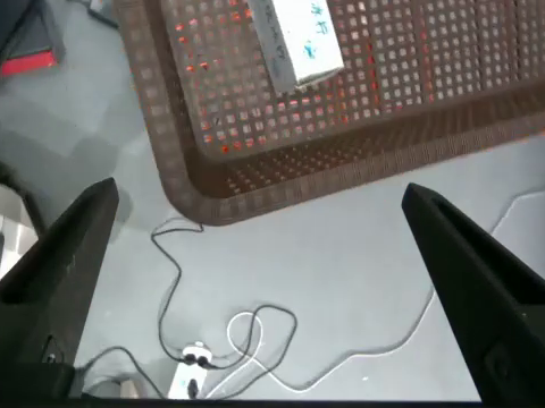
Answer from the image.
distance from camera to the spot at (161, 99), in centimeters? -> 21.5 cm
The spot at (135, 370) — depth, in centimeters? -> 109.6 cm
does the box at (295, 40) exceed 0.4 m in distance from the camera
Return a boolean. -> False
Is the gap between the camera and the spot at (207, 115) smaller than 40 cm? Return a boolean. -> True
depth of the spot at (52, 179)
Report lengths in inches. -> 38.4 in
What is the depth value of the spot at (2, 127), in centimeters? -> 91.1 cm
